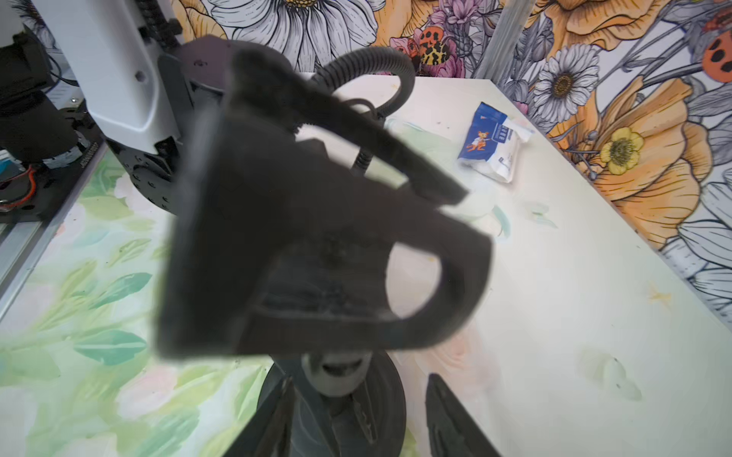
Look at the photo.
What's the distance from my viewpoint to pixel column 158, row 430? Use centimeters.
I'd say 18.3 cm.
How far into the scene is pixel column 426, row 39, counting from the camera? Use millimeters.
Depth: 556 mm.
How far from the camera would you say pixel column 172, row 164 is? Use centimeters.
18.9 cm from the camera.
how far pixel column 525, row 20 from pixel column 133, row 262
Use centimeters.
Estimated: 77.5 cm.
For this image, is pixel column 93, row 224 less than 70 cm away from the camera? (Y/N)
Y.
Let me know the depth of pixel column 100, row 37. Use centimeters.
That's 13.8 cm.
